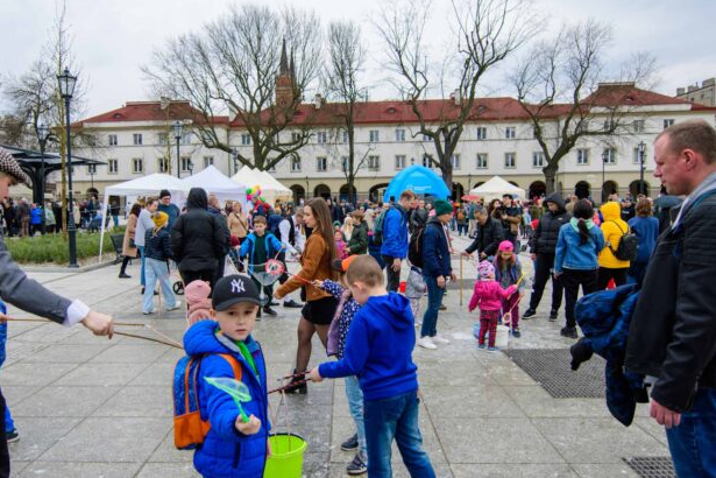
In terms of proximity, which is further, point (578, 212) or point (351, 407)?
point (578, 212)

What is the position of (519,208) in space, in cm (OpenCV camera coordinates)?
(761, -146, 2600)

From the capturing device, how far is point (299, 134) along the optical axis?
172 ft

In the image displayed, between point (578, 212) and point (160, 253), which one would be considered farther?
point (160, 253)

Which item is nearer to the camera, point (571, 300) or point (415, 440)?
point (415, 440)

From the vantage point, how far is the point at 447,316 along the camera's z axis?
29.9ft

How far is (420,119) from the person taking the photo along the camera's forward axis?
43.6 metres

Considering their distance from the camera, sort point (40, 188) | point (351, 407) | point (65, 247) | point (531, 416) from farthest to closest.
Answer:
point (40, 188) > point (65, 247) > point (531, 416) > point (351, 407)

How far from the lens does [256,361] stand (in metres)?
2.59

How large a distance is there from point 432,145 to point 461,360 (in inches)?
2312

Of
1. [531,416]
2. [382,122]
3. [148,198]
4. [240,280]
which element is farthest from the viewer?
[382,122]

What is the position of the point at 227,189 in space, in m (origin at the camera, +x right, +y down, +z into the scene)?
(-4.82, -1.83, 19.76)

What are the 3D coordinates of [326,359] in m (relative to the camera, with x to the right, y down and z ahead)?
(-0.38, 1.45, 6.52)

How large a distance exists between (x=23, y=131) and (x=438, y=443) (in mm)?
51113

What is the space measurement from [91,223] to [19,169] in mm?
29193

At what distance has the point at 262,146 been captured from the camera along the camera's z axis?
45.1 meters

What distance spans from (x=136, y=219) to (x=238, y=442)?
10.9m

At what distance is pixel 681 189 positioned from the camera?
7.91 ft

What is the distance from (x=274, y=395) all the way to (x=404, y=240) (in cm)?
376

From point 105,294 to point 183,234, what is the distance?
441 centimetres

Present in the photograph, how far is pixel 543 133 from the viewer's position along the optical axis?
61.1 meters

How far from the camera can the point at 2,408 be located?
98.4 inches

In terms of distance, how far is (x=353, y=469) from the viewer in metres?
3.72
